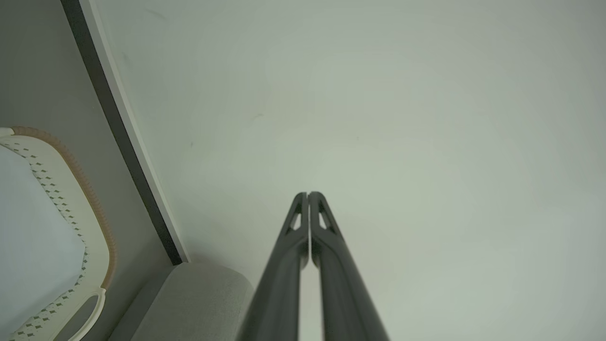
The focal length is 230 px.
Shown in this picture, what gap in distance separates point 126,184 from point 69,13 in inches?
15.83

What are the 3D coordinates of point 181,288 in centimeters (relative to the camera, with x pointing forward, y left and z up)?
(61.9, 33.2, -29.6)

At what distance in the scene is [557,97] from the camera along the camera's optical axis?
0.495 metres

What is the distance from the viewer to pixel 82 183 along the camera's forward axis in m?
0.356

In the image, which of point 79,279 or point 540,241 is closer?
point 79,279

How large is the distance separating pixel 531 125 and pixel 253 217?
0.770m

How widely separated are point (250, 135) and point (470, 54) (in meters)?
0.514

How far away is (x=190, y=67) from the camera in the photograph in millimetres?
499

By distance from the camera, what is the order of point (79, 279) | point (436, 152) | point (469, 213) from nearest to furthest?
point (79, 279)
point (436, 152)
point (469, 213)

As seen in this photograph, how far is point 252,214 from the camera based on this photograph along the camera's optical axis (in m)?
0.713

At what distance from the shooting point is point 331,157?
0.606 metres

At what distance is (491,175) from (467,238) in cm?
23.2

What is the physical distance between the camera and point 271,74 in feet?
1.652

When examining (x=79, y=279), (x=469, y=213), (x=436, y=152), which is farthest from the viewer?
(x=469, y=213)

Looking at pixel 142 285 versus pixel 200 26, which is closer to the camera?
pixel 200 26

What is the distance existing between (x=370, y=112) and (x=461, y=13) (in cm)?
24.6

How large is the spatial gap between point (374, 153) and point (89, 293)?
2.119ft

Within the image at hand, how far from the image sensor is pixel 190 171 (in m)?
0.639

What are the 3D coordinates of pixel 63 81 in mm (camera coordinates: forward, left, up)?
(447, 494, 202)

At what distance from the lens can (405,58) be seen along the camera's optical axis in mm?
479

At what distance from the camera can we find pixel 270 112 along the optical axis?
54.7cm

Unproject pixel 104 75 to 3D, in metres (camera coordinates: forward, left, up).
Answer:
(0.500, 0.448, 0.236)
